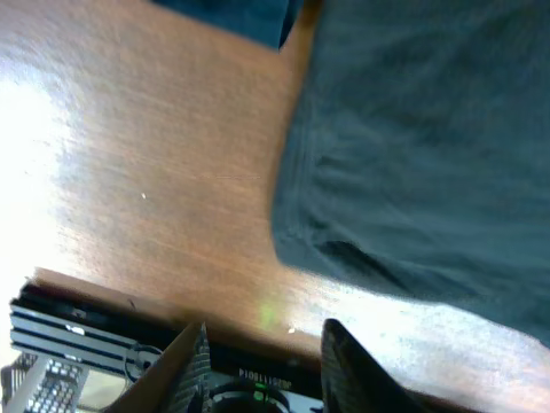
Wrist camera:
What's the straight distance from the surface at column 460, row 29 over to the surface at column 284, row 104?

The actual distance between the surface at column 460, row 29 and the surface at column 284, row 104 is close to 3.4 inches.

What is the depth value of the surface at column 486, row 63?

From the look of it, the surface at column 486, row 63 is 6.9 inches from the camera.

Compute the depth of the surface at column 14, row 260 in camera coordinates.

The surface at column 14, row 260 is at a depth of 10.5 inches.

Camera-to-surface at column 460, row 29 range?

The z-distance from the camera to the surface at column 460, row 29 is 6.7 inches.

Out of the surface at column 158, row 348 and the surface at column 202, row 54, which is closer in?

The surface at column 158, row 348 and the surface at column 202, row 54 differ in depth, and the closer of them is the surface at column 202, row 54.

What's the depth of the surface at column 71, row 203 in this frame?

The depth of the surface at column 71, row 203 is 9.3 inches.

